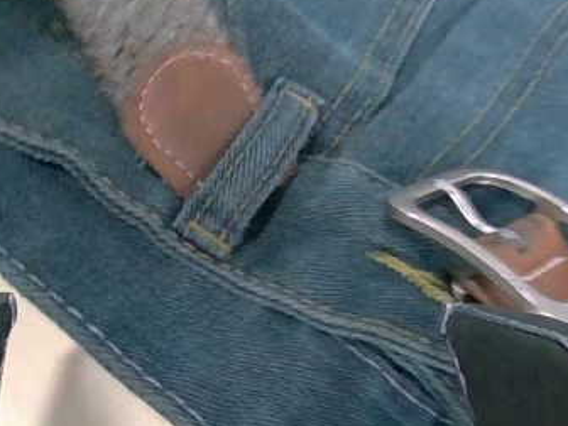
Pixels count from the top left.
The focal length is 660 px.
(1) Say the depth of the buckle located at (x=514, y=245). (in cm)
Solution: 12.9 centimetres
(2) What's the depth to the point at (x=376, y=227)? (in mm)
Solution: 136 millimetres
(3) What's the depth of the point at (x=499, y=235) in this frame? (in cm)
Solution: 13.3 centimetres
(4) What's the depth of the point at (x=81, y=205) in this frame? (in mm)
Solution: 125 millimetres
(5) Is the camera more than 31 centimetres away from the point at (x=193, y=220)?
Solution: no
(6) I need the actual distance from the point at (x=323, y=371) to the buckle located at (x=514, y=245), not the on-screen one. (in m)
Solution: 0.042 metres
